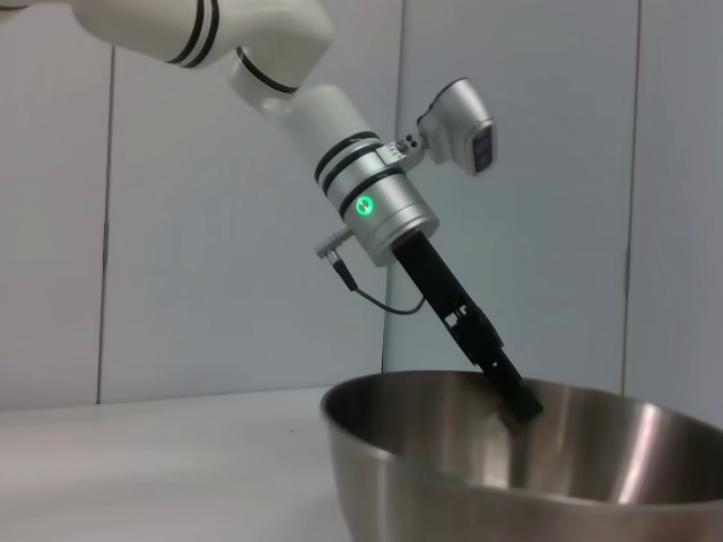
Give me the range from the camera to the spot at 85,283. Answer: About 78.1 cm
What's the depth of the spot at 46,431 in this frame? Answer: About 68.0 cm
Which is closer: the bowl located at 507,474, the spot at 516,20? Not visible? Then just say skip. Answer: The bowl located at 507,474
